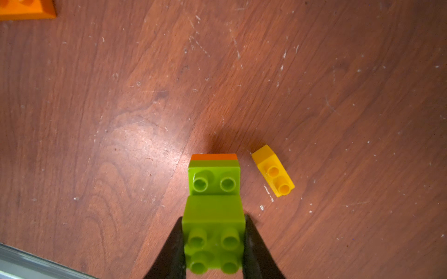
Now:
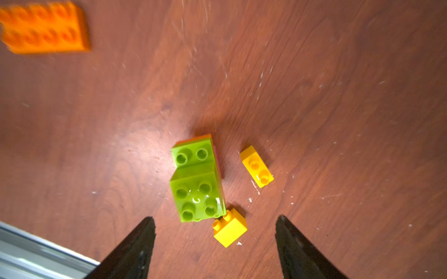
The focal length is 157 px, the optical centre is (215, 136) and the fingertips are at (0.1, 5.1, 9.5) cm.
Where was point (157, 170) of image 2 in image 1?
[150, 173]
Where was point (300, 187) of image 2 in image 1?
[321, 194]
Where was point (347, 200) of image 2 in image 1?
[375, 208]
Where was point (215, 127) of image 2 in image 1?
[222, 122]
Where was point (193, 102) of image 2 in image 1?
[195, 90]
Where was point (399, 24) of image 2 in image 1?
out of view
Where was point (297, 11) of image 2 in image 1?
out of view
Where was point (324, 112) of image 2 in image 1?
[360, 105]
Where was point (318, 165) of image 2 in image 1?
[346, 168]
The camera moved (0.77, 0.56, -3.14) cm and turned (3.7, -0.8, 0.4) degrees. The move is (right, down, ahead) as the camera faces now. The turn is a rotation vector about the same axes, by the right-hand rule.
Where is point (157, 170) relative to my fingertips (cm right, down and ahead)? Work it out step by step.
In image 1: (150, 173)
Lens distortion: small
Corrected for the turn = (150, 173) rotated by (-3.7, 0.8, -0.4) degrees = (152, 184)
Parallax in y = 184 - 170 = 14 px
Pixels from centre = 184 - 136 = 48 px
Depth = (focal length * move down - pixels from centre * move ahead) / parallax = (157 * 0.56 - 48 * (-3.14)) / 14 = (87.92 - (-150.72)) / 14 = 238.64 / 14 = 17.0 cm
Right of the camera: about -6.4 cm
Down from the camera: about 3.4 cm
From the fingertips = (right, down, depth) - fingertips = (-6.4, 3.4, 17.0) - (0.1, 5.1, 9.5) = (-6.5, -1.7, 7.5) cm
Would the fingertips close on that exact spot? no
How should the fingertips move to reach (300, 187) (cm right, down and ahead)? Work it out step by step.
In image 1: (321, 194)
Lens distortion: small
Corrected for the turn = (321, 194) rotated by (-3.7, 0.8, -0.4) degrees = (328, 206)
Parallax in x = 328 - 300 = 28 px
Pixels from centre = 328 - 215 = 113 px
Depth = (focal length * move right - pixels from centre * move ahead) / parallax = (157 * 0.77 - 113 * (-3.14)) / 28 = (120.89 - (-354.82)) / 28 = 475.71 / 28 = 17.0 cm
Right of the camera: about 9.2 cm
Down from the camera: about 5.2 cm
From the fingertips = (right, down, depth) - fingertips = (9.2, 5.2, 17.0) - (0.1, 5.1, 9.5) = (9.1, 0.1, 7.5) cm
Would the fingertips close on that exact spot? no
